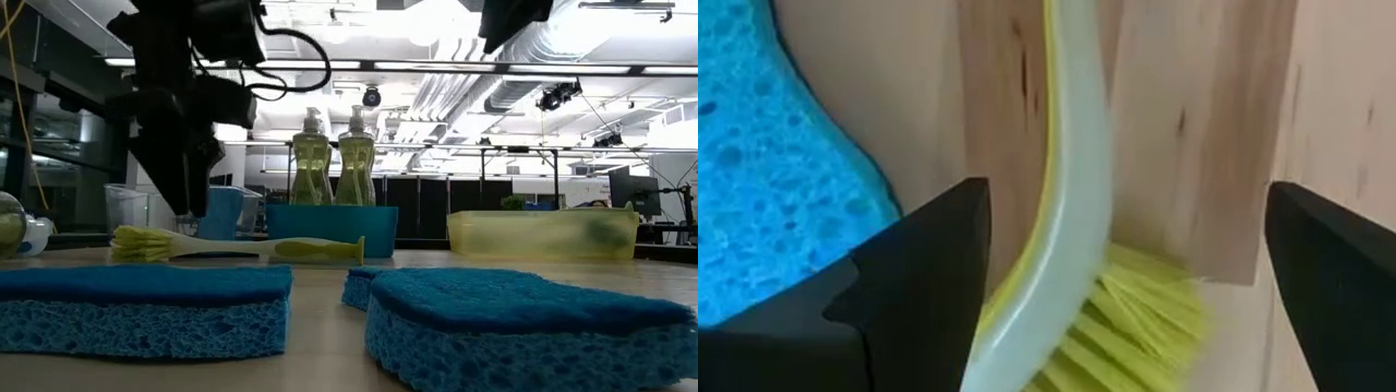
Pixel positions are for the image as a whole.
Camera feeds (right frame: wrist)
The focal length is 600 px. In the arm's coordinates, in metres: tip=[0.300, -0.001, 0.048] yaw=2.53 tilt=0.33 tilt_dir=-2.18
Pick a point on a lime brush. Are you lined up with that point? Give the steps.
Lime brush: at (1068, 254)
Spot straight below the gripper: (1126, 178)
Error right in the picture ≈ -0.014 m
Error up in the picture ≈ -0.013 m
Picture right, in the arm's axes = (cos(yaw), sin(yaw)) = (cos(2.53), sin(2.53)) = (-0.819, 0.574)
Picture up, in the arm's axes = (-sin(yaw), cos(yaw)) = (-0.574, -0.819)
Move = error right × picture right + error up × picture up = -0.014 × (-0.819, 0.574) + (-0.013) × (-0.574, -0.819) = (0.019, 0.003) m
New position = tip + move = (0.300, -0.001) + (0.019, 0.003) = (0.319, 0.002) m
Distance to move = √(0.019² + 0.003²) = 0.019 m
Lined up (within 0.02 m)? 0.019 < 0.02, so yes
